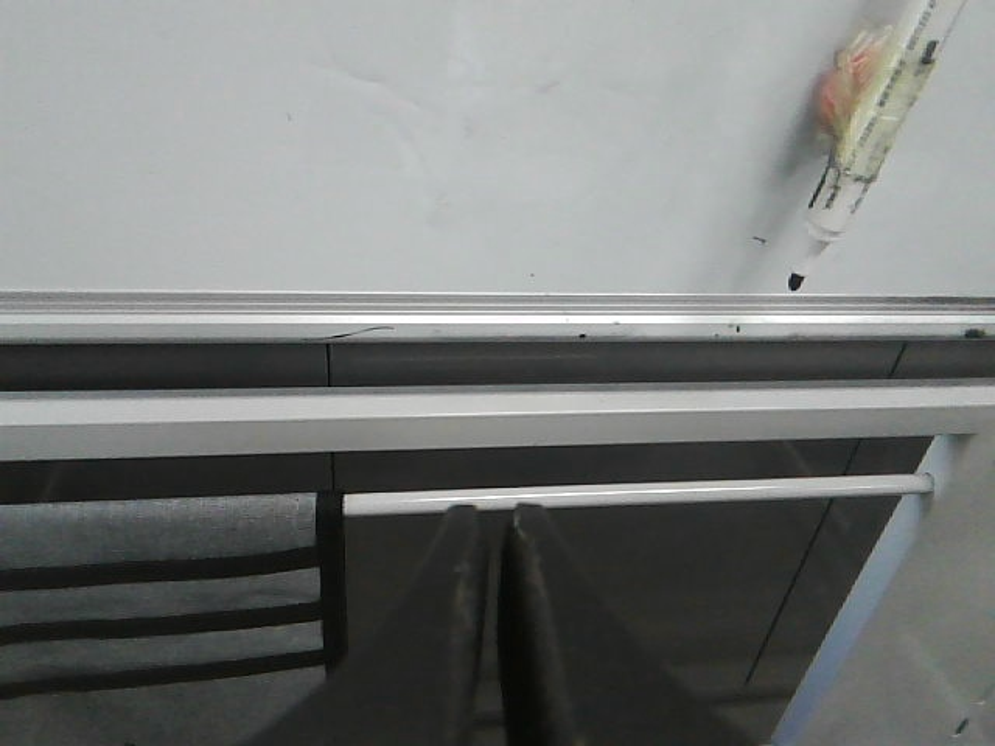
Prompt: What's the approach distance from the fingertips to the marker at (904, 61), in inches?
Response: about 6.0 in

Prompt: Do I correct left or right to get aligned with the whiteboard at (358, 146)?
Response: left

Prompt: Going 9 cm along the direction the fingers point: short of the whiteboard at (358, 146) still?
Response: yep

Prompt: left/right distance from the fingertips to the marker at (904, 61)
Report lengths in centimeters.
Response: right: 12.7 cm

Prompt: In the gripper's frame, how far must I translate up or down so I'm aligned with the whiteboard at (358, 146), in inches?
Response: up: 1.8 in

